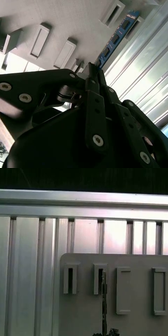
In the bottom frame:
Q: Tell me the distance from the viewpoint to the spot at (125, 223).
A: About 26.2 cm from the camera.
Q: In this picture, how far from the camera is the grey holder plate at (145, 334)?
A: 24.6 cm, roughly.
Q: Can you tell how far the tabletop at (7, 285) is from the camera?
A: About 26.1 cm from the camera.
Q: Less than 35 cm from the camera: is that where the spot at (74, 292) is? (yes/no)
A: Yes.
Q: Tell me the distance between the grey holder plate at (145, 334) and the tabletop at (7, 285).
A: My estimate is 19.1 cm.
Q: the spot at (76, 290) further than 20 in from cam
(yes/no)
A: No.
